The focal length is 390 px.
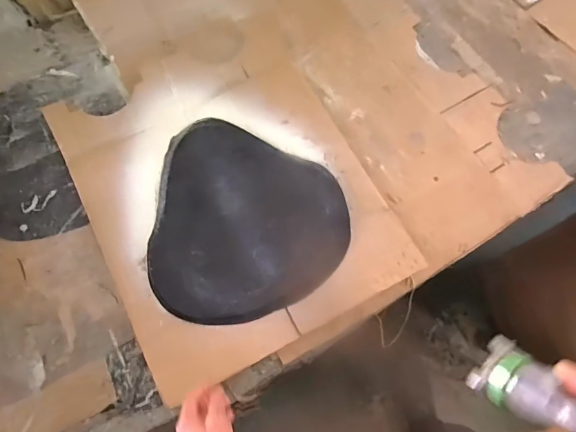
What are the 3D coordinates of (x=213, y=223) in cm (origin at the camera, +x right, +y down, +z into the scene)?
(-13.2, 1.3, 68.9)

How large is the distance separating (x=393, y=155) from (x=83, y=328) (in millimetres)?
627

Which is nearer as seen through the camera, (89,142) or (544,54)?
(89,142)

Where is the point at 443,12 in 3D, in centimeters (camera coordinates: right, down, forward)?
(34.7, -45.5, 86.8)

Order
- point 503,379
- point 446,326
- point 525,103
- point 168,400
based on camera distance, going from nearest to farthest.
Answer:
point 503,379, point 168,400, point 525,103, point 446,326

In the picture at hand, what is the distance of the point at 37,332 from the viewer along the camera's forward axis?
660mm

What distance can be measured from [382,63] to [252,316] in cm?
55.9

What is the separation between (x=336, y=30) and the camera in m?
0.820

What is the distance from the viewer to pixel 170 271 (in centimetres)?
65.7

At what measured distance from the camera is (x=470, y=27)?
0.842 metres

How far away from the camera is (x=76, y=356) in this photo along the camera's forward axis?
0.648 meters

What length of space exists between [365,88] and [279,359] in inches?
21.07

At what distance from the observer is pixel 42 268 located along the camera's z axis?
0.689 m

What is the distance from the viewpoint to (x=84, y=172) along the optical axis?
0.722 metres

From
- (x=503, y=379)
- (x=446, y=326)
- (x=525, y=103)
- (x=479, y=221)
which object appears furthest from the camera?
(x=446, y=326)

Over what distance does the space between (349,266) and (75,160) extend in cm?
54.0

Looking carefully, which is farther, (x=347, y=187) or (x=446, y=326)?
(x=446, y=326)

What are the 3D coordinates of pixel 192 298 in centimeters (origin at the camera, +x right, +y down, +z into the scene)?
(-15.8, 13.6, 64.1)

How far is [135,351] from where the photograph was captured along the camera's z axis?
650 millimetres

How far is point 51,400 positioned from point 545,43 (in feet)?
3.829

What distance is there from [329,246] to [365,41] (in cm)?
45.3

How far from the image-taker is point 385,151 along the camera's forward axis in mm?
724

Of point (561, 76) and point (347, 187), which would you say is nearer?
point (347, 187)
